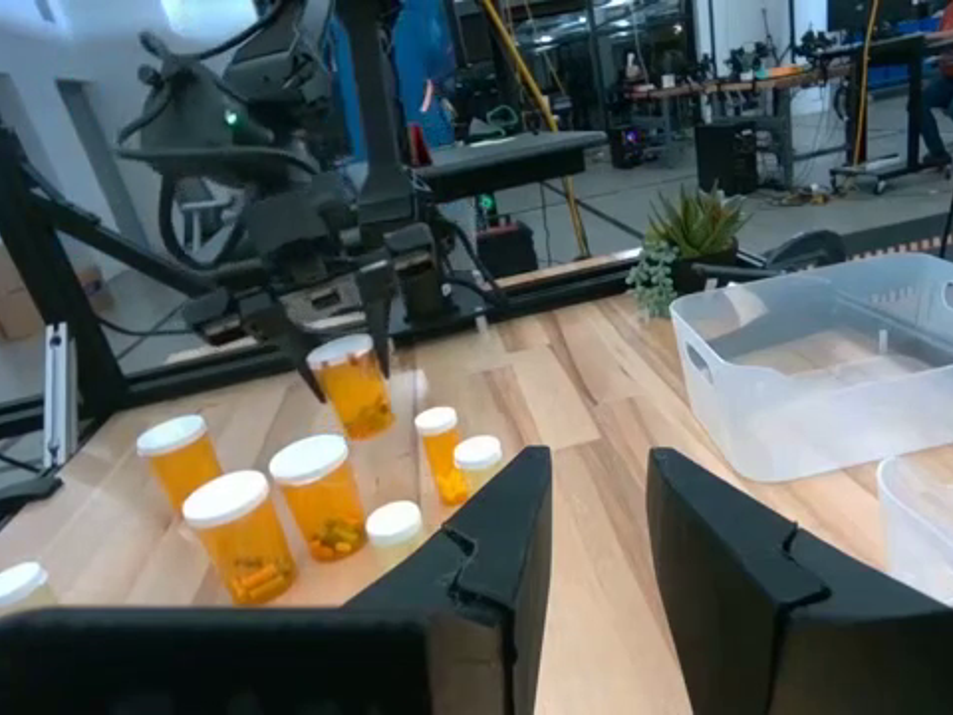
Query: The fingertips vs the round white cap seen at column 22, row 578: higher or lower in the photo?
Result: higher
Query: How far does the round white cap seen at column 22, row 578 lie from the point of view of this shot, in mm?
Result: around 314 millimetres
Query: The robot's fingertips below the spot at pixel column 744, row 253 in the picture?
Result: yes
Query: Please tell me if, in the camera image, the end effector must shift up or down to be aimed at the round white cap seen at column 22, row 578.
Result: down
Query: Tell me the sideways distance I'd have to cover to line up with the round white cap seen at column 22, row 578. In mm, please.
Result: left: 271 millimetres
